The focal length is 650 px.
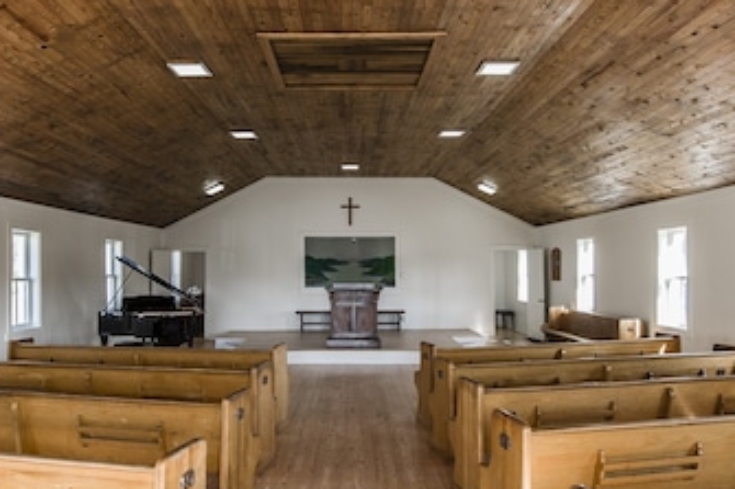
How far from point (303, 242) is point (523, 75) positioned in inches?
296

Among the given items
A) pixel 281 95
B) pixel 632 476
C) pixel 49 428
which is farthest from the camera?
pixel 281 95

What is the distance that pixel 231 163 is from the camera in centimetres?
965

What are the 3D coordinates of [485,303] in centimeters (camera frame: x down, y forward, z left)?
(115, 1263, -227)

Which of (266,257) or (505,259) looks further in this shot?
(505,259)

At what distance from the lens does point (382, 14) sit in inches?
160

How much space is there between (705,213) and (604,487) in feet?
16.4

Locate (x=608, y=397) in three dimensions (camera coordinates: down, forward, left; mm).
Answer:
(912, 3892, -1425)

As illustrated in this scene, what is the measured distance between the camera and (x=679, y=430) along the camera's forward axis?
306cm

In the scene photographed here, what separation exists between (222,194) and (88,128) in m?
6.00

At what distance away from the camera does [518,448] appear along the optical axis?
2927 mm

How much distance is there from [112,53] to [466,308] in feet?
30.3

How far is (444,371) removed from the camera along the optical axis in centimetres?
496

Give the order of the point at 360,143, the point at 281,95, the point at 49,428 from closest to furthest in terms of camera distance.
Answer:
the point at 49,428, the point at 281,95, the point at 360,143

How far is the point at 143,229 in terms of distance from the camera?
1171 centimetres

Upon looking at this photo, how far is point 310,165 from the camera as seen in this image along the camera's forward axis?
10949 millimetres

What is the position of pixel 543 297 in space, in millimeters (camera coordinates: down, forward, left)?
(990, 12238, -3256)

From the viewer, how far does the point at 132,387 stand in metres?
4.57

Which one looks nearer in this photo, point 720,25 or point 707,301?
point 720,25

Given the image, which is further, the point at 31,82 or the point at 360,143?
the point at 360,143

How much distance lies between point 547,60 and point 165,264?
375 inches

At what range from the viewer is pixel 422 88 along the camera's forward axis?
6.01 m

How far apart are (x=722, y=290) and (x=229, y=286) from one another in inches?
334
